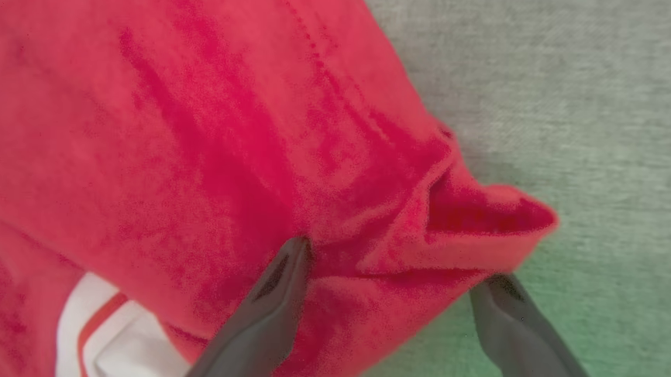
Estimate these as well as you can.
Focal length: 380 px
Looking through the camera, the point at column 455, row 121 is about 10 centimeters away.
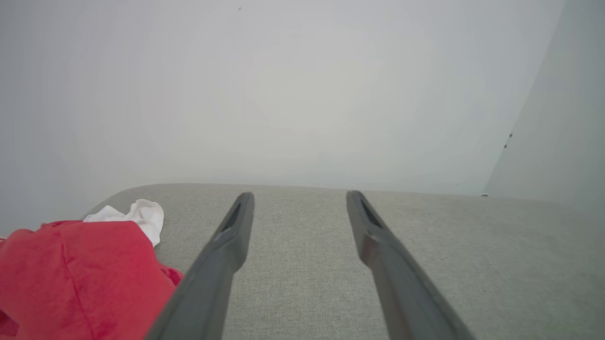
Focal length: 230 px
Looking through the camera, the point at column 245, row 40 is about 49 centimeters away.
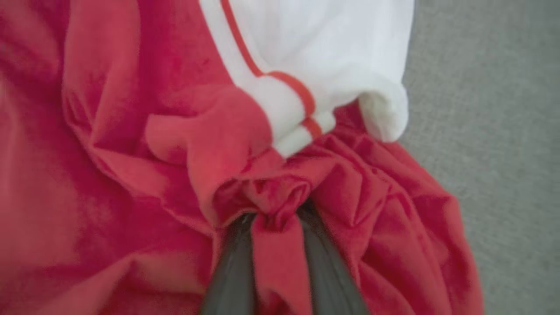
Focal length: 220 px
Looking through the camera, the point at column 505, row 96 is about 13 centimeters away.
